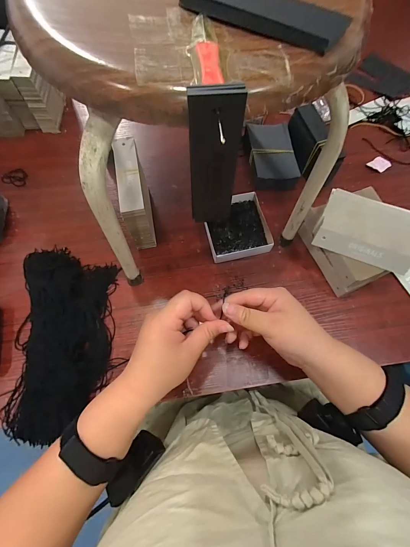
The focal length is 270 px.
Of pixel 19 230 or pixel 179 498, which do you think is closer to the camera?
pixel 179 498

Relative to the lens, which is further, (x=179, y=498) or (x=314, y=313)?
(x=314, y=313)

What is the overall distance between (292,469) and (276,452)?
0.019m

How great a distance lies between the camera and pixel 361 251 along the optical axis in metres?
0.368

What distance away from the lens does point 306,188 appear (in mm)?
337

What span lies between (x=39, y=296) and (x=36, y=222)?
0.171 m

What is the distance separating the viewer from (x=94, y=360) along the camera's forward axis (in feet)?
1.259

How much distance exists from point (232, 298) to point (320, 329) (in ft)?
0.334

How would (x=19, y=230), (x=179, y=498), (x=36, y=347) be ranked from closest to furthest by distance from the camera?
(x=179, y=498) < (x=36, y=347) < (x=19, y=230)

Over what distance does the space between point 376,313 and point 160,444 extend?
359 mm

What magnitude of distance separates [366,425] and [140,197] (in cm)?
37.5

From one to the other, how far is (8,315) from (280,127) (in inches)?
22.37

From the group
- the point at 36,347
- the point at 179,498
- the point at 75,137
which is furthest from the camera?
the point at 75,137

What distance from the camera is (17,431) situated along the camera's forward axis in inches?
14.10

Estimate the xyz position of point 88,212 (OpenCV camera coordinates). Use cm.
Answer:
(-22.2, -11.6, 52.1)

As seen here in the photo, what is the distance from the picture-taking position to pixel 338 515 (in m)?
0.174

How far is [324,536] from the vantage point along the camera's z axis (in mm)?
165

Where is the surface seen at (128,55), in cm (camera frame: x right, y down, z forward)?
(-5.1, -14.5, 18.0)

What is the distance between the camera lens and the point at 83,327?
394 millimetres

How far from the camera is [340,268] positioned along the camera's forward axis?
1.301 feet

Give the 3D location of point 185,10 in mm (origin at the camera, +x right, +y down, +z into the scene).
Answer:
(-15, -206, 213)

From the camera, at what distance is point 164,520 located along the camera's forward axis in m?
0.187

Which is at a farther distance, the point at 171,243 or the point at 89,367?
the point at 171,243
